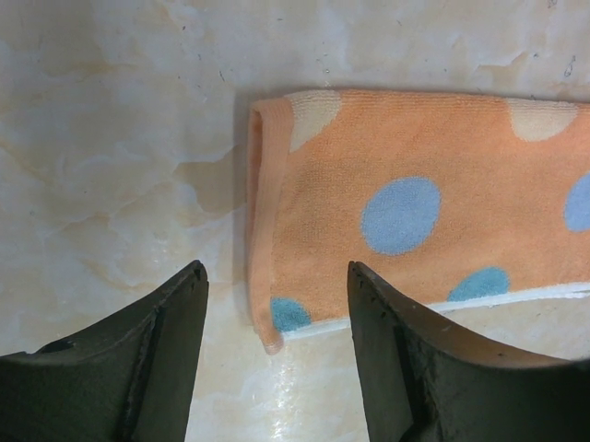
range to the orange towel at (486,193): 21.3 cm.
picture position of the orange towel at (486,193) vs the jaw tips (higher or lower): Higher.
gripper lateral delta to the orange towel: 11.3 cm to the right.
